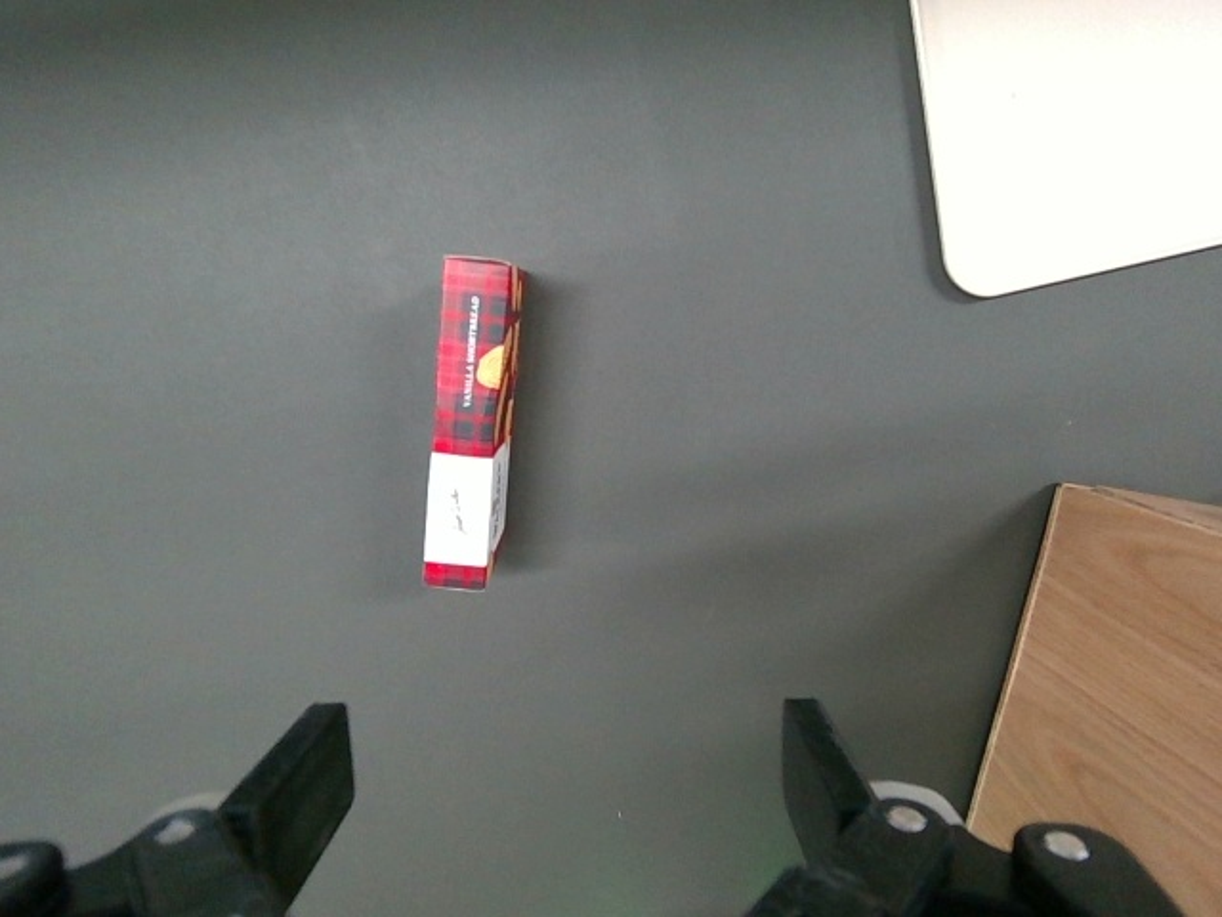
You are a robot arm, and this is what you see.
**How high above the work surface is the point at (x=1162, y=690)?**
15.1 centimeters

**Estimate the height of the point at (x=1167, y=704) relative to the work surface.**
15.7 centimeters

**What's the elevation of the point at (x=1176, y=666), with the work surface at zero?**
15.7 centimeters

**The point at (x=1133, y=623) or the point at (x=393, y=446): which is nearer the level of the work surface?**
the point at (x=393, y=446)

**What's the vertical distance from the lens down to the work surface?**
56.0 centimeters

